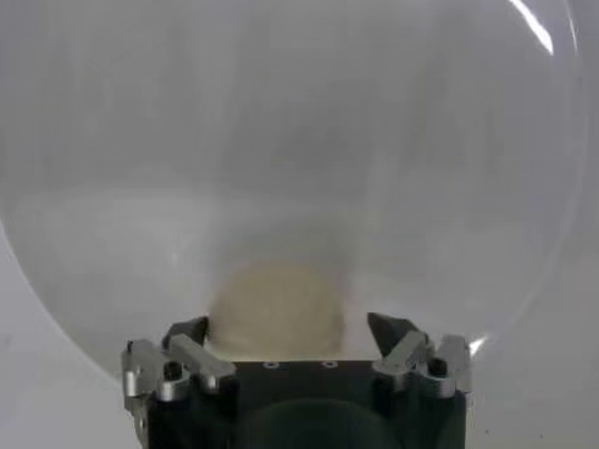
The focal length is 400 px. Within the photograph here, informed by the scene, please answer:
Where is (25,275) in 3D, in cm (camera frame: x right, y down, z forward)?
(-14.1, 2.6, 19.5)

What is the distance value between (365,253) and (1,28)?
9.01 inches

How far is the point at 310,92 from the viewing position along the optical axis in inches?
8.68

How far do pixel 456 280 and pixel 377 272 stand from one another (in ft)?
0.159

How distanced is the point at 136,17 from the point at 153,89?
0.034 m

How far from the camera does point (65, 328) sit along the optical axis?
203 mm

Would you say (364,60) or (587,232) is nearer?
(364,60)

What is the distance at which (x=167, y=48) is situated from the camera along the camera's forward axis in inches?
7.98

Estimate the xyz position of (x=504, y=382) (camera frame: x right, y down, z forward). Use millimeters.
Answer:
(139, 107, 279)

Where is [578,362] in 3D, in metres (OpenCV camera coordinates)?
(0.195, 0.097, 0.291)

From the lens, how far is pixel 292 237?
23.4cm

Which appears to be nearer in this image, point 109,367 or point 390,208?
point 109,367

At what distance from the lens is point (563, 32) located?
0.230 meters

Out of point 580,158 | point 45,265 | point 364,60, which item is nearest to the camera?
point 45,265

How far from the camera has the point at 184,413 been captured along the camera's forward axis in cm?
13.4

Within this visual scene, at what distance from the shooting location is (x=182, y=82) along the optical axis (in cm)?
20.7

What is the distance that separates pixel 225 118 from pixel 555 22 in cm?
18.5

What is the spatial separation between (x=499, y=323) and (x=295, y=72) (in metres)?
0.196

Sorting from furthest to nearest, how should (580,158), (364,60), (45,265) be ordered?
(580,158) → (364,60) → (45,265)

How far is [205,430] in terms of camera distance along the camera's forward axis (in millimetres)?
129

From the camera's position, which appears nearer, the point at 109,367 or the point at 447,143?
the point at 109,367

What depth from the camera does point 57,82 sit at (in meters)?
0.190

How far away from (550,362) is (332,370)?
8.17 inches
